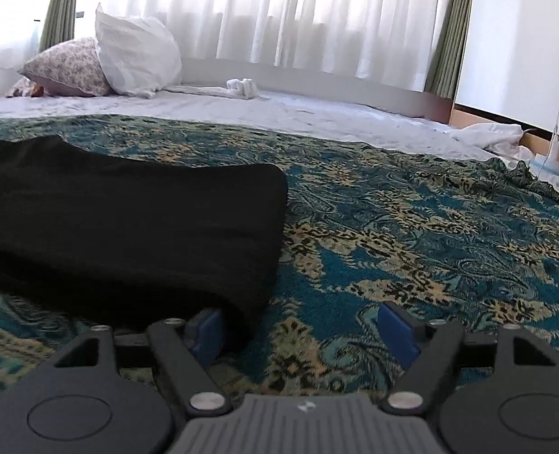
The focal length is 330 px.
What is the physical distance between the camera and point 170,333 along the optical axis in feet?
0.281

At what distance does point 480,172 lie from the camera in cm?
58.2

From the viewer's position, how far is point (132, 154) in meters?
0.426

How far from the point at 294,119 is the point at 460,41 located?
1288 mm

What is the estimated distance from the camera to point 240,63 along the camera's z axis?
5.325 feet

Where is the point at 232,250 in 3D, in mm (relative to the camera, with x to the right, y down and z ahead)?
(-26, 13, 187)

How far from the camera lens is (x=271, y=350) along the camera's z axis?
158 mm

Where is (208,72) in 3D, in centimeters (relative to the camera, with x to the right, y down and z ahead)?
(-38.7, -80.5, 163.4)

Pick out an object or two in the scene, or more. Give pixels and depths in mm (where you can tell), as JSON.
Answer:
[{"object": "white sheet", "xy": [289, 109]}, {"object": "pants", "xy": [153, 228], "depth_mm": 195}, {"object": "white cloth", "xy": [243, 86], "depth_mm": 1282}, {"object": "bedspread", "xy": [448, 250], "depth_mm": 280}]

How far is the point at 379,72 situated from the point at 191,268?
1.806 meters

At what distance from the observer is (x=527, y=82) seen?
94.9 cm

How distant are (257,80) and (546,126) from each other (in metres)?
1.368

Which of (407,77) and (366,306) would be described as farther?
(407,77)

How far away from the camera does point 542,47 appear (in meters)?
0.837

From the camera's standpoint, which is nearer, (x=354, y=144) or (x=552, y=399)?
(x=552, y=399)

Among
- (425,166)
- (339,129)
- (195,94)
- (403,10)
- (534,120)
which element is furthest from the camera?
(403,10)

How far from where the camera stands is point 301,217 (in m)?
0.316

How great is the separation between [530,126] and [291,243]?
1235mm
